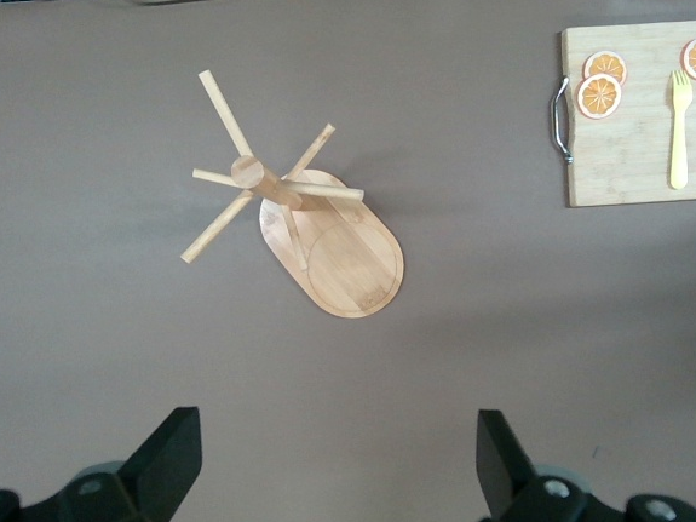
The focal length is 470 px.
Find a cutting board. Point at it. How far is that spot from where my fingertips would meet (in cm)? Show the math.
Where the fingertips would meet: pixel (338, 437), depth ≈ 16.4 cm
Cutting board: pixel (621, 151), depth ≈ 63.1 cm
Ahead = object depth - fingertip depth = 63.1 - 16.4 = 46.7 cm
Right of the fingertips ≈ 35.4 cm
Down from the fingertips ≈ -20.8 cm
Distance = √(ahead² + right² + down²) = √(46.7² + 35.4² + (-20.8)²) = 62.2 cm
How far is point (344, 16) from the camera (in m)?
0.62
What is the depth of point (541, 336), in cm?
65.4
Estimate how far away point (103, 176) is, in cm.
61.8
